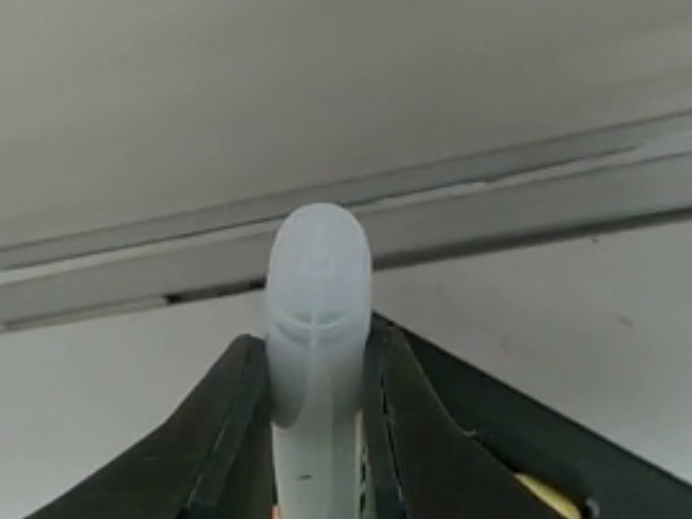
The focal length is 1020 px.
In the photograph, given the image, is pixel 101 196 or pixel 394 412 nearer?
pixel 394 412

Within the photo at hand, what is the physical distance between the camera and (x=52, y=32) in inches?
13.27

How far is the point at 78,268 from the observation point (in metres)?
0.491

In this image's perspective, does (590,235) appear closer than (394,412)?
No

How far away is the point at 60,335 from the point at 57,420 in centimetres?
4.0

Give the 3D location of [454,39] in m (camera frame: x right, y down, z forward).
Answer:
(0.038, -0.078, 0.360)

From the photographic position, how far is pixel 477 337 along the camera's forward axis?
400 mm

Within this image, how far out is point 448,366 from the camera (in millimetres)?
262

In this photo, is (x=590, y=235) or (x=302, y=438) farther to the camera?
(x=590, y=235)

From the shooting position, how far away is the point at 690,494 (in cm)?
23.0

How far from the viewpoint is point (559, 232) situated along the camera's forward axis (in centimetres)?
41.5

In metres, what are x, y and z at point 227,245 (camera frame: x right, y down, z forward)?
(-0.054, -0.007, 0.467)

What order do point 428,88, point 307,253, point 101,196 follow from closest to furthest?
point 307,253, point 428,88, point 101,196

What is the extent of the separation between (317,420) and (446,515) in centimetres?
5.6

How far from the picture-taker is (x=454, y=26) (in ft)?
1.155

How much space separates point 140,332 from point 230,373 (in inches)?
13.22

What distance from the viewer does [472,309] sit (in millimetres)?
405

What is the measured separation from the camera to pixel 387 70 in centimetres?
37.8

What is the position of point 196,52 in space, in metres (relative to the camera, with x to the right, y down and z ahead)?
(-0.052, -0.073, 0.356)

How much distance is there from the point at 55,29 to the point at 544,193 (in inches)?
8.09

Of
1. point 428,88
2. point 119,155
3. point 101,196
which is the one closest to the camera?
point 428,88

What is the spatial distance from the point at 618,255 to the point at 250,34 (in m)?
0.164

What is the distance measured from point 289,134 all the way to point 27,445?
180 mm
